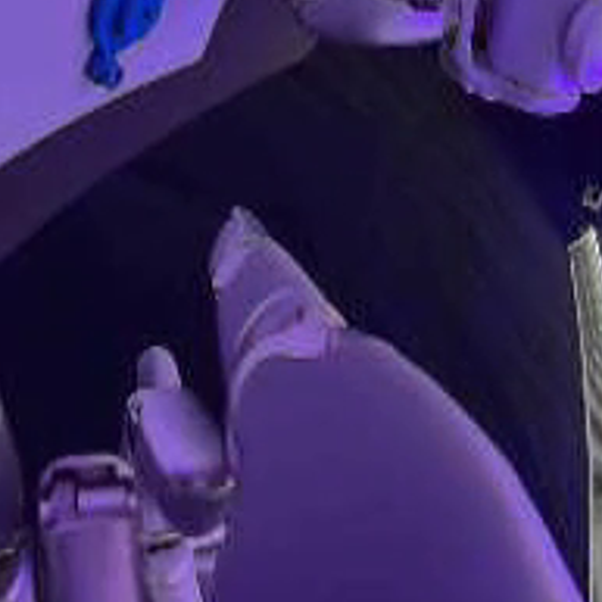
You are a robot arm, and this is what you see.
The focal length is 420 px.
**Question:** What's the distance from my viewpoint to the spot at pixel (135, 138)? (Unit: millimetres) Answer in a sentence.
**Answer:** The spot at pixel (135, 138) lies at roughly 403 mm from the camera.

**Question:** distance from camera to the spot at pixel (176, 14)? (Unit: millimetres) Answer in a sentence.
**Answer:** The spot at pixel (176, 14) appears at a camera distance of 310 mm.

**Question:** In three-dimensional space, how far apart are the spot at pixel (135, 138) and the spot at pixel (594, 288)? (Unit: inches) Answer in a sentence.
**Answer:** The spot at pixel (135, 138) and the spot at pixel (594, 288) are 109.6 in apart.

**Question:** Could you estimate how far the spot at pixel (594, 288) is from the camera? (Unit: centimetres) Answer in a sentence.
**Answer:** The distance between the lens and the spot at pixel (594, 288) is 233.2 cm.

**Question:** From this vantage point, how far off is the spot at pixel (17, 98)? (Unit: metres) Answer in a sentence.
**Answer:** The estimated depth of the spot at pixel (17, 98) from the camera is 0.207 m.

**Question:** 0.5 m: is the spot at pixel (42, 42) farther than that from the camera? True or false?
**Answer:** False

